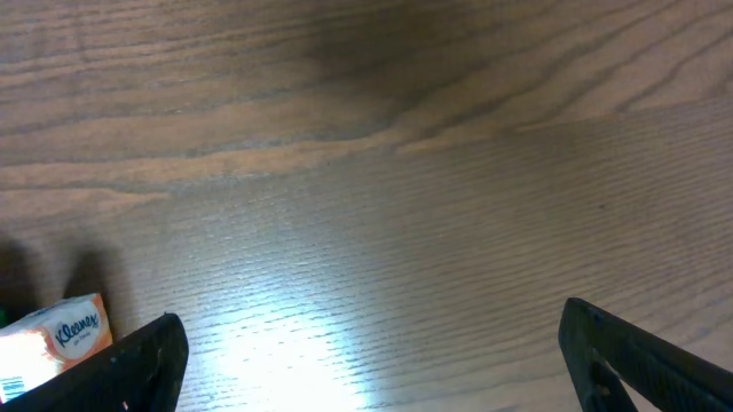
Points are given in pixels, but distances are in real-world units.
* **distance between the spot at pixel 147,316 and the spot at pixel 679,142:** 357 millimetres.
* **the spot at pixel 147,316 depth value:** 224 millimetres.
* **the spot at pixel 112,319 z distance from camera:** 223 millimetres.
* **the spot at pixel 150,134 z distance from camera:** 215 millimetres.
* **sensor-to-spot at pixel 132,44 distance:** 210 millimetres.
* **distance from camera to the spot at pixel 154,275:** 222 millimetres.
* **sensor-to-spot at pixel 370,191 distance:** 229 millimetres.
